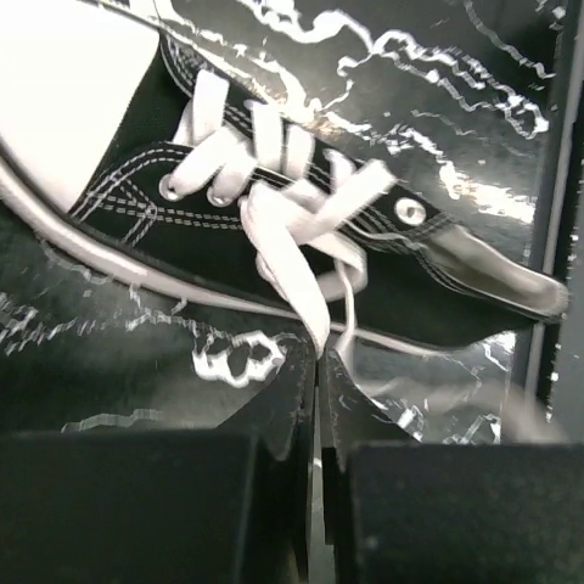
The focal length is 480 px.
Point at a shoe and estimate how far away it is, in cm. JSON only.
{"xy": [142, 161], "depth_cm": 15.6}
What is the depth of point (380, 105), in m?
0.257
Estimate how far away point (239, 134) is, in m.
0.160
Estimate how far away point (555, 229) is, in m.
0.333
